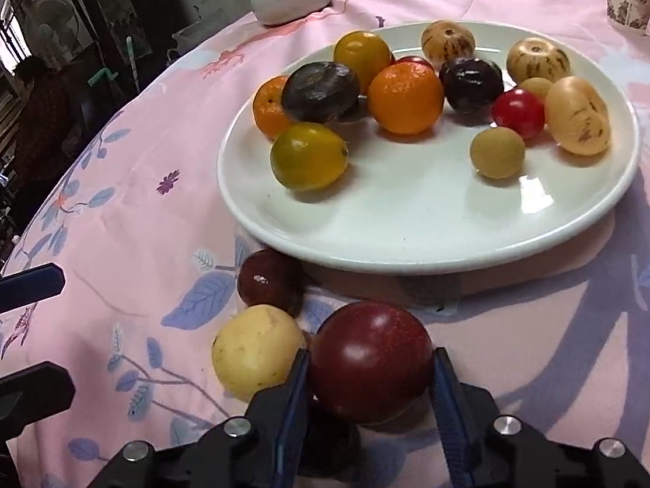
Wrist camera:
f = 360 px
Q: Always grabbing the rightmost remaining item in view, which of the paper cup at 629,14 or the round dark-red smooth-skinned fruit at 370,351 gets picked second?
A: the round dark-red smooth-skinned fruit
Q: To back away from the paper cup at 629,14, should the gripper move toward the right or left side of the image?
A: left
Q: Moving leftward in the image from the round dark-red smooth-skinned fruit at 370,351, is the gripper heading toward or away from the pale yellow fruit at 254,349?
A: toward
